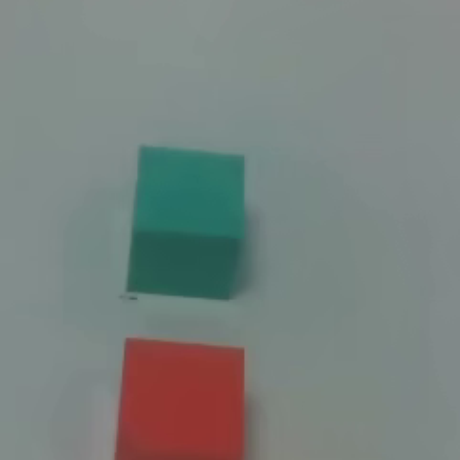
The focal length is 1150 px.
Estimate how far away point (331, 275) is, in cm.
45.7
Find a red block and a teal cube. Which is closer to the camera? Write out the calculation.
Red block: at (182, 392), depth ≈ 37.1 cm
Teal cube: at (186, 245), depth ≈ 41.7 cm
Compare the depths: 37.1 < 41.7
Answer: red block
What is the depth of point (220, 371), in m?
0.38
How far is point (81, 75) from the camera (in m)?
0.52
